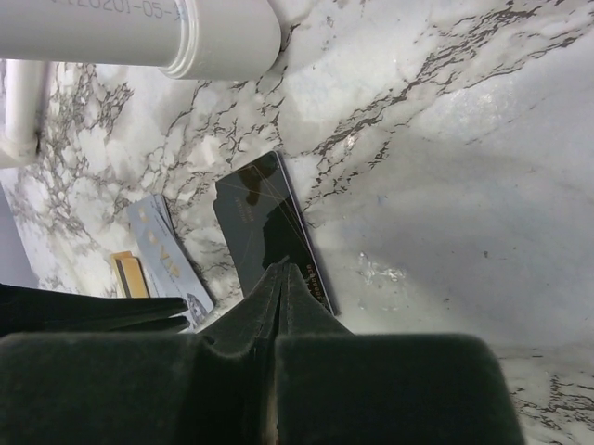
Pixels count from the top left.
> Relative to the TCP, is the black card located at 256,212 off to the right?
no
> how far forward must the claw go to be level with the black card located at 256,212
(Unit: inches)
I'd say 1.7 in.
